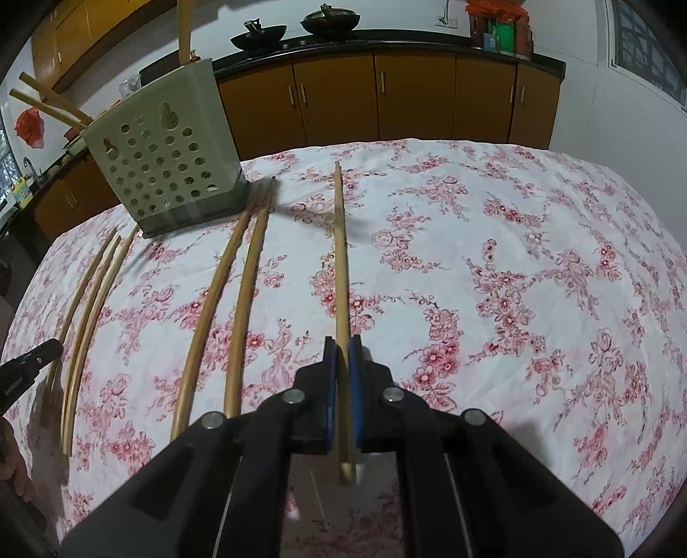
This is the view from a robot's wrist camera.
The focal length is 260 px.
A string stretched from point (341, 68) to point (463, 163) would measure 1.109 metres.
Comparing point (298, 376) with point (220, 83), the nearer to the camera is point (298, 376).
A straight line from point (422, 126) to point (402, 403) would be 1.463 metres long.
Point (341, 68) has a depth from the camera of 0.944 metres.
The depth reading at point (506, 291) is 0.144 metres.
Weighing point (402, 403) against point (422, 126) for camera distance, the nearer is point (402, 403).
